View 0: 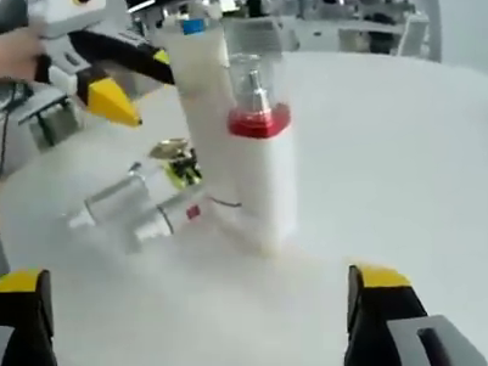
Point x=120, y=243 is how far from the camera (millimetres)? 266 millimeters
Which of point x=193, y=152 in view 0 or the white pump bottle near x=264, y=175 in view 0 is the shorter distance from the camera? the white pump bottle near x=264, y=175 in view 0
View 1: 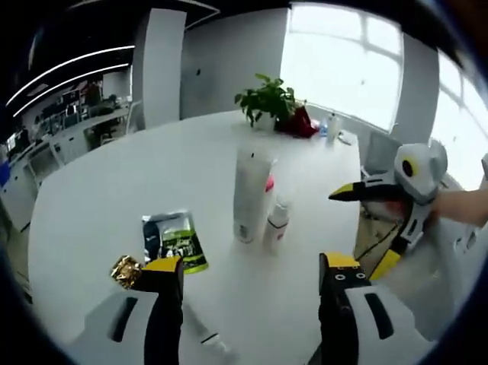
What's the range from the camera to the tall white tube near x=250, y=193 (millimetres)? 222 millimeters
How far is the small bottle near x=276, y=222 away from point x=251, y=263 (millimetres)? 97 millimeters
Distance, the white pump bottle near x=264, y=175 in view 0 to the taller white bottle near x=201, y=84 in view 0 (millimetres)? 82 millimeters
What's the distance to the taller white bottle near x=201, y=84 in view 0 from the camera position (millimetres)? 182 millimeters
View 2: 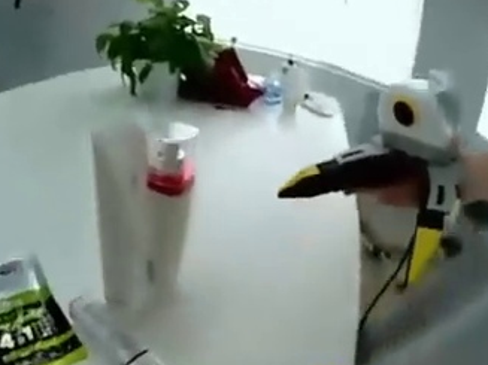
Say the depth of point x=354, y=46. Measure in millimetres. 2113 millimeters
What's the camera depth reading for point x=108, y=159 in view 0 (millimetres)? 447 millimeters
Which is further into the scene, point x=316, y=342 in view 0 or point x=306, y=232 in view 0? point x=306, y=232 in view 0
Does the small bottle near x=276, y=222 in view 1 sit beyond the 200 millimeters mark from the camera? yes
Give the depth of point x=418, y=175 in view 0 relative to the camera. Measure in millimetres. 283 millimeters
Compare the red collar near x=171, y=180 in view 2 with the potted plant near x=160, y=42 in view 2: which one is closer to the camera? the red collar
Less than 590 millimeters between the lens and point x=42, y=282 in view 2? yes
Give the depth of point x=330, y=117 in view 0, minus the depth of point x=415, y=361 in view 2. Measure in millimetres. 195 millimeters
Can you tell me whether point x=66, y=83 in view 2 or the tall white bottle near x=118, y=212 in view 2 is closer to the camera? the tall white bottle near x=118, y=212 in view 2
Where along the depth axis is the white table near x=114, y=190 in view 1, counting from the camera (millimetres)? 375 millimeters
